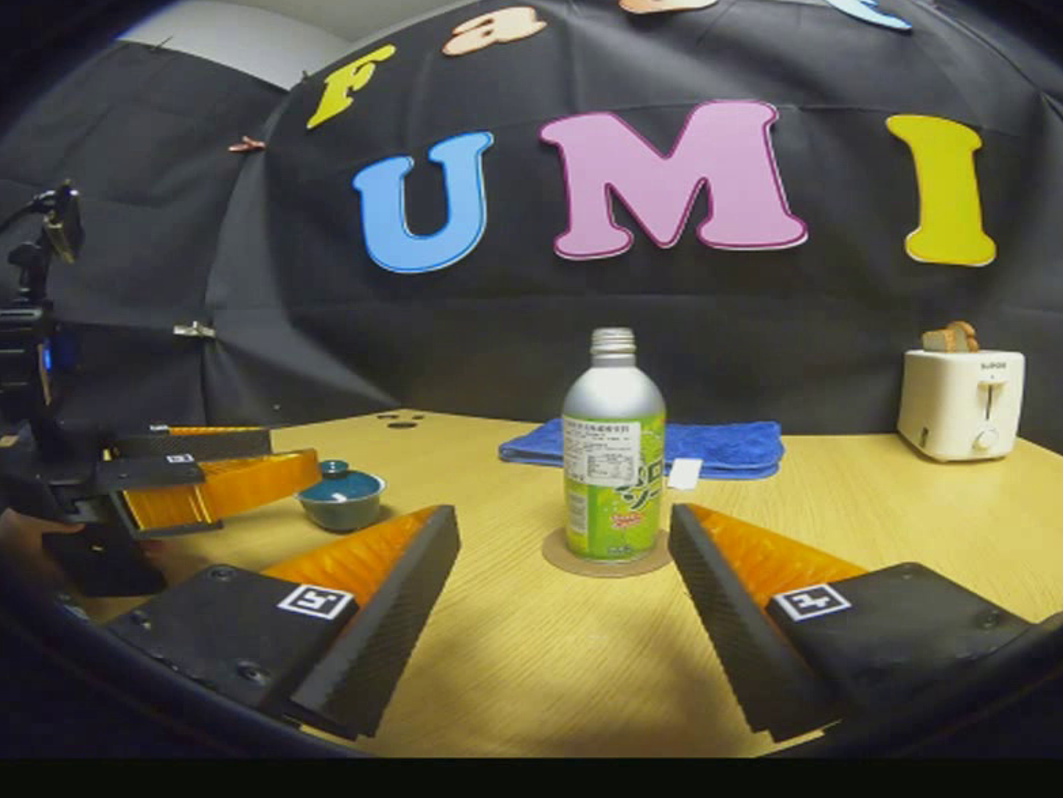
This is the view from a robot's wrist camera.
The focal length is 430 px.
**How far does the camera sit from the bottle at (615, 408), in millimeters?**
252 mm.

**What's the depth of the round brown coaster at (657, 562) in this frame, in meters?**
0.267 m.

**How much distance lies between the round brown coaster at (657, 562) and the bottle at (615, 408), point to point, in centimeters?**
13.4 cm.

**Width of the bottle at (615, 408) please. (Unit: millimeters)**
63 mm.

